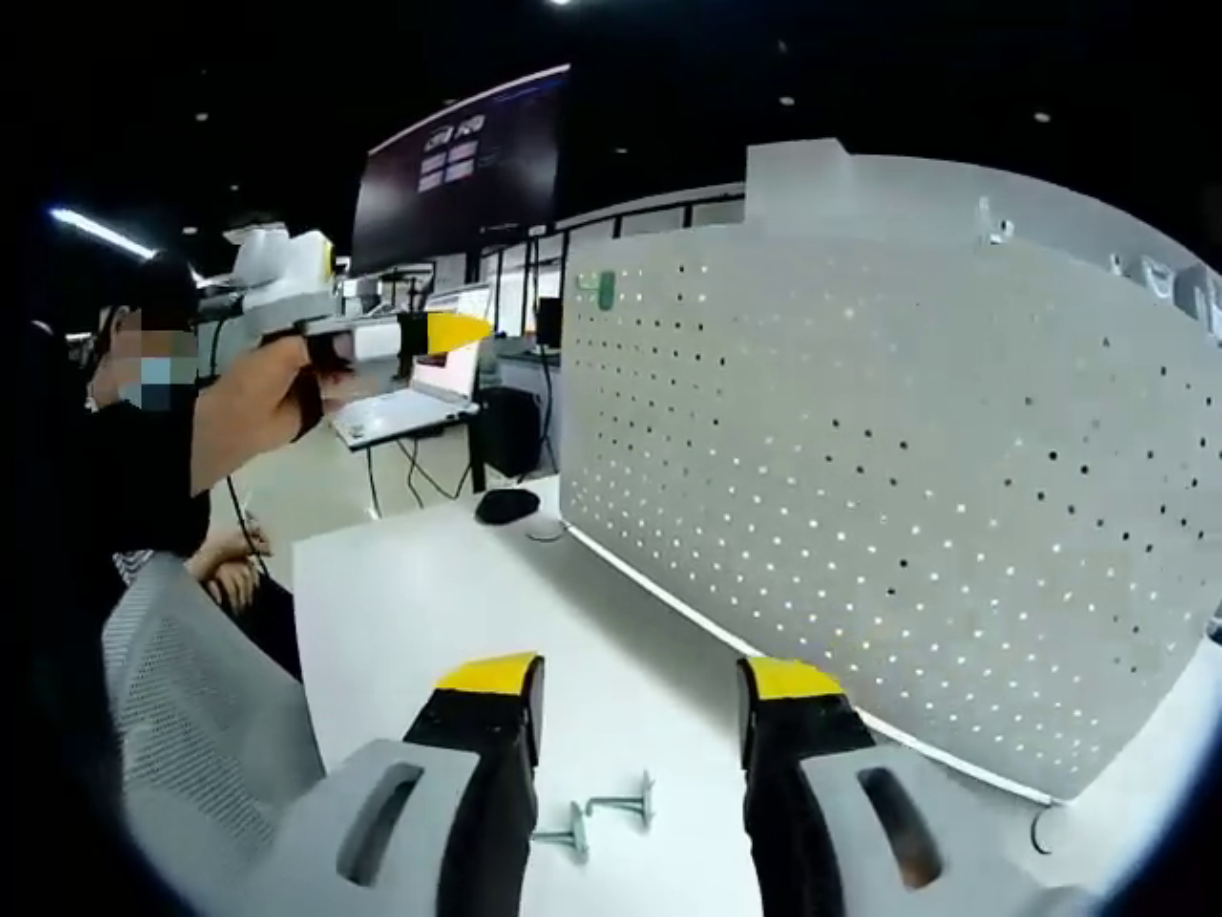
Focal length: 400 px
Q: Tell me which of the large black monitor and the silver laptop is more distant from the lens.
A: silver laptop
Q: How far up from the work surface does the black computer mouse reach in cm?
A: 2.1
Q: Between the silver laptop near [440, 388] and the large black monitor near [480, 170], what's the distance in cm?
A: 45.3
